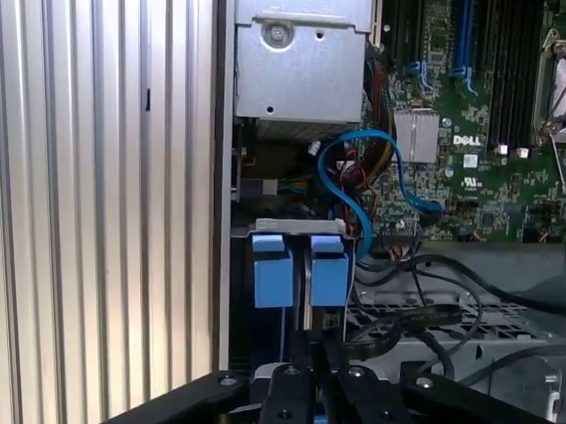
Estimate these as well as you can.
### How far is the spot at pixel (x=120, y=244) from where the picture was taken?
33.4 centimeters

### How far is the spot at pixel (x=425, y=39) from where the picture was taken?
34.2 centimeters

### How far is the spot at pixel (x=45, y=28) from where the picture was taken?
31.4 centimeters

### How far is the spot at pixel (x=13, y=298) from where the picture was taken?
32.6 centimeters

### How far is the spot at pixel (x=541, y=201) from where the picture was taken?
37.3 centimeters

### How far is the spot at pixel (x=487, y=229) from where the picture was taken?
37.0 centimeters

